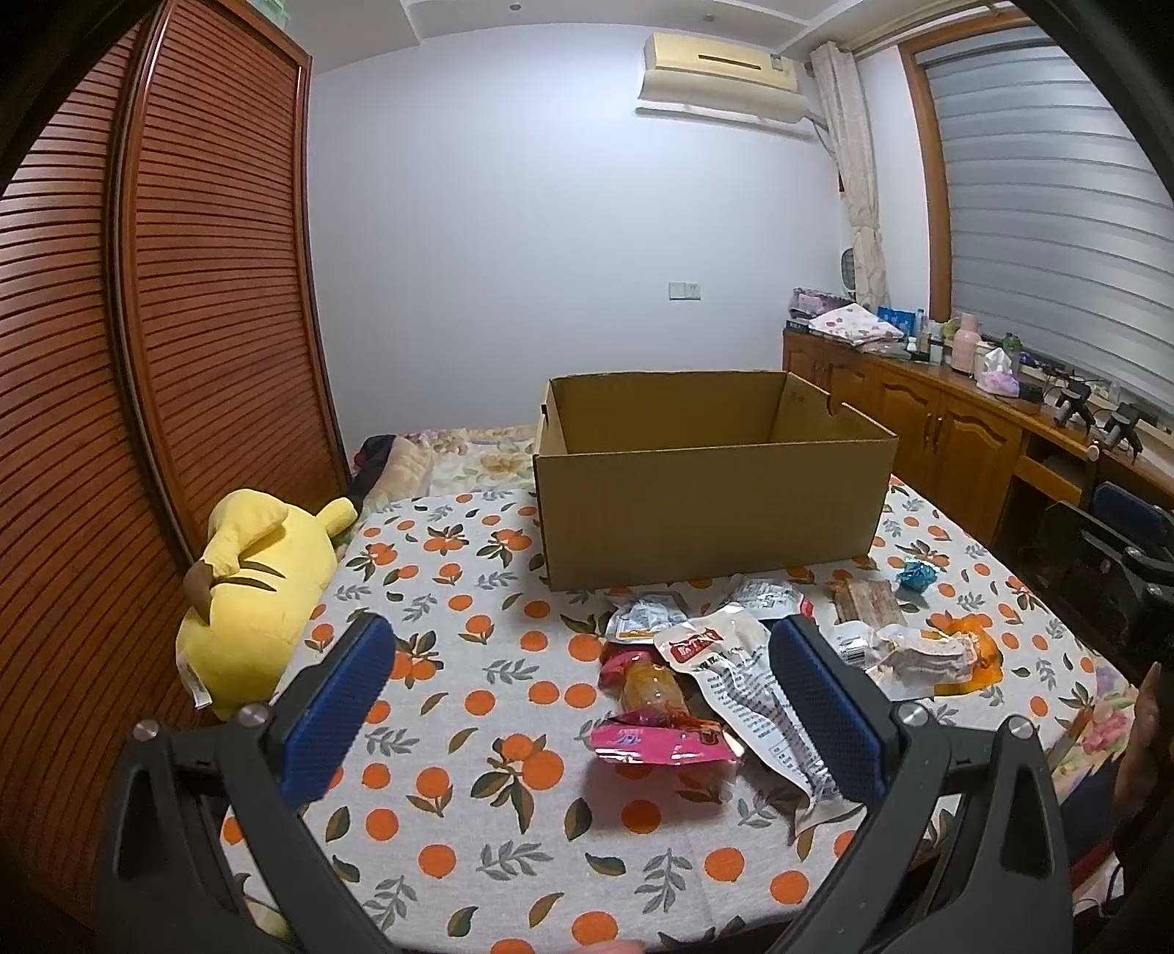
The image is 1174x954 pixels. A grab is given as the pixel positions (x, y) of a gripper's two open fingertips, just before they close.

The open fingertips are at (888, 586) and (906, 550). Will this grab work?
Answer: No

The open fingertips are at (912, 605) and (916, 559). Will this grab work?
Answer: Yes

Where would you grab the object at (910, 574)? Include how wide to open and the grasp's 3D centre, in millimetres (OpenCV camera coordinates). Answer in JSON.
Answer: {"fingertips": [[894, 588], [937, 576]], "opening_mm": 59, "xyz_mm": [295, 84, 313]}

